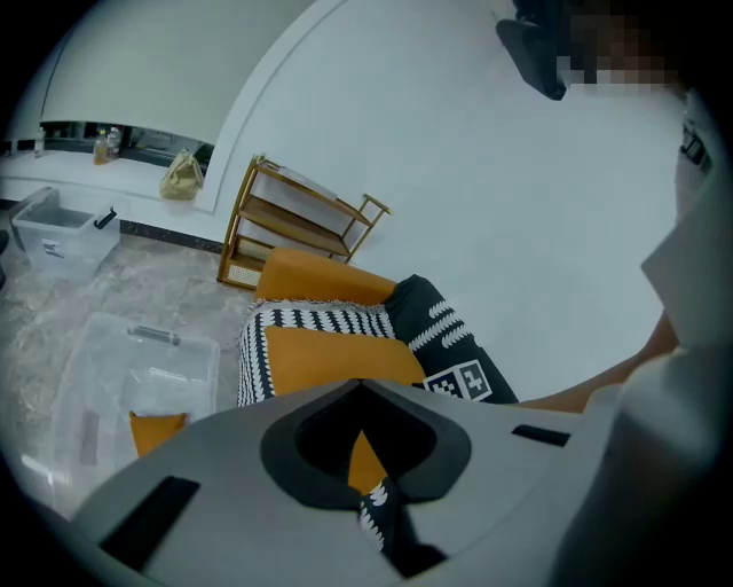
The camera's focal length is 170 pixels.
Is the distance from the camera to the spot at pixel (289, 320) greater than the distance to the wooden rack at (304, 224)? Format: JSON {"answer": false}
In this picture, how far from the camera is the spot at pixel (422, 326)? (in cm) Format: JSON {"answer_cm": 71.5}
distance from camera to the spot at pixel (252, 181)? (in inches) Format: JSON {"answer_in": 28.9}
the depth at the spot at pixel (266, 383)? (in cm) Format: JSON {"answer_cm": 35.9}
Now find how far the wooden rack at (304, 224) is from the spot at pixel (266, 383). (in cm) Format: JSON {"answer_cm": 90.7}
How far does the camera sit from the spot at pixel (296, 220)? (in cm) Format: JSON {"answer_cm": 95.2}
